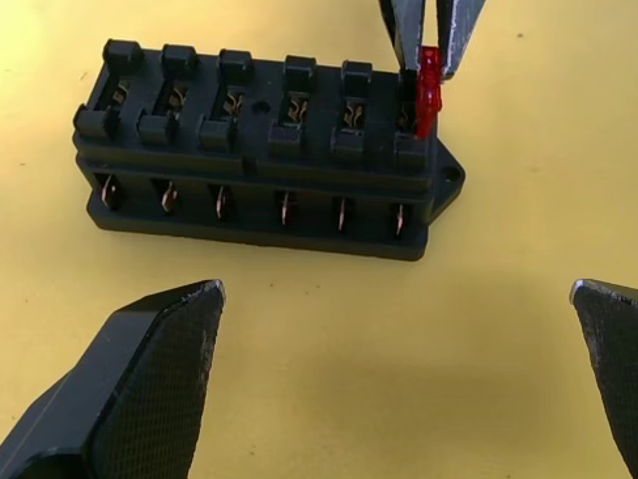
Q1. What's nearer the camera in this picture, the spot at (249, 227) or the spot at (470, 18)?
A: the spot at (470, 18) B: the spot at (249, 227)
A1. A

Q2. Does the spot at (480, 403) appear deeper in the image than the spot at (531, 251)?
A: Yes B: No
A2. B

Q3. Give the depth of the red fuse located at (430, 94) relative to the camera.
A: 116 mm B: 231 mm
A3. A

